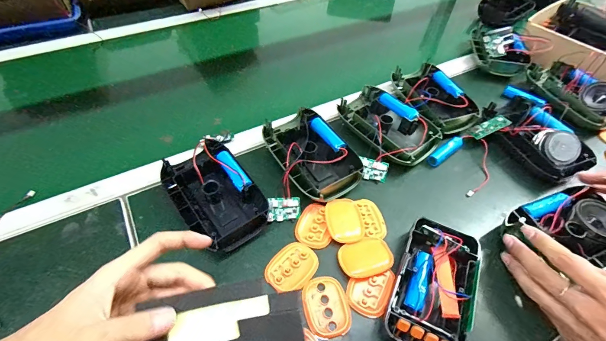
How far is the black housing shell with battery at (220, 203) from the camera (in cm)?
40.0
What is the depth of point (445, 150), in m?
0.470
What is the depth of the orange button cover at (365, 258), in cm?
37.0
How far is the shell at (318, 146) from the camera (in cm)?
44.9
